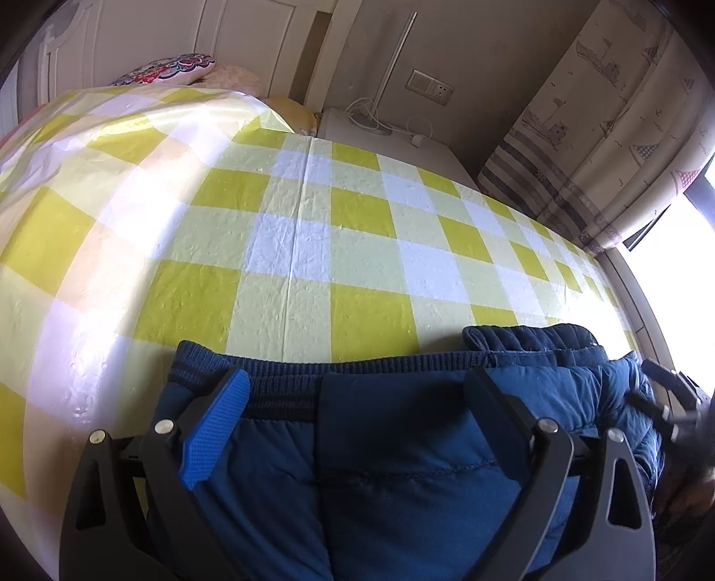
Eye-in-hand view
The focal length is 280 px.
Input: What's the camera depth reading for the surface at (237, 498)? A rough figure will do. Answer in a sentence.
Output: From where the picture was taken, the surface at (237, 498) is about 9 centimetres away.
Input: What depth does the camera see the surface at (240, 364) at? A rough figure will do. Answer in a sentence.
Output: Seen from the camera, the surface at (240, 364) lies at a depth of 12 centimetres.
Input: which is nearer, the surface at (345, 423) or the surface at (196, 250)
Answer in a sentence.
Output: Comparing how far the surface at (345, 423) and the surface at (196, 250) are from the camera, the nearer is the surface at (345, 423).
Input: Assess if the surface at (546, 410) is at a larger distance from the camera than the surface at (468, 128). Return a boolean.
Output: false
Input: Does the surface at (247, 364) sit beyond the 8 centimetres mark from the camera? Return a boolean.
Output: true
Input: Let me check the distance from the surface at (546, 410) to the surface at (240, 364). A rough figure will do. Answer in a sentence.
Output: The segment joining the surface at (546, 410) and the surface at (240, 364) has a length of 18 centimetres.
